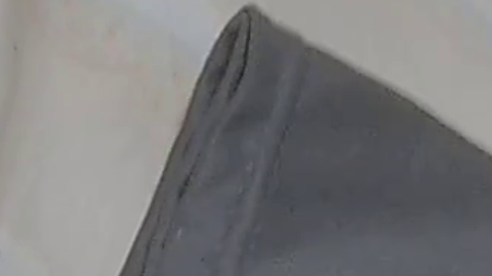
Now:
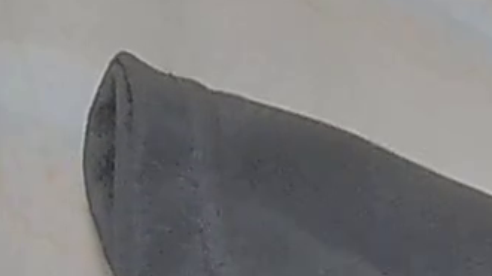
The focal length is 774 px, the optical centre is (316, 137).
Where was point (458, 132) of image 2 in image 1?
[477, 105]
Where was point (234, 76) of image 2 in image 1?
[317, 28]
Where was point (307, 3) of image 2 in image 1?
out of view
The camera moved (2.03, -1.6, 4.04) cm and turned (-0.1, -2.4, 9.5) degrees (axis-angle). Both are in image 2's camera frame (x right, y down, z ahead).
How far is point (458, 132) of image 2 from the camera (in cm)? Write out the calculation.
Same point in image 1: (477, 105)
Lens distortion: small
Without the rotation = (477, 105) rotated by (0.1, 2.4, -9.5) degrees = (503, 74)
Shift in y = 74 - 132 = -58 px
Pixels from centre = 74 - 137 = -63 px
Depth = (focal length * move down - pixels from centre * move ahead) / shift = (774 * (-1.6) - (-63) * 4.04) / (-58) = (-1238.4 - (-254.52)) / (-58) = -983.88 / (-58) = 17.0 cm
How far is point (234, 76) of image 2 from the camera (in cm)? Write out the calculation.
Same point in image 1: (317, 28)
Lens distortion: small
Without the rotation = (317, 28) rotated by (0.1, 2.4, -9.5) degrees = (331, 25)
Shift in x = 331 - 234 = 97 px
Pixels from centre = 331 - 316 = 15 px
Depth = (focal length * move right - pixels from centre * move ahead) / shift = (774 * 2.03 - 15 * 4.04) / 97 = (1571.22 - 60.6) / 97 = 1510.62 / 97 = 15.6 cm
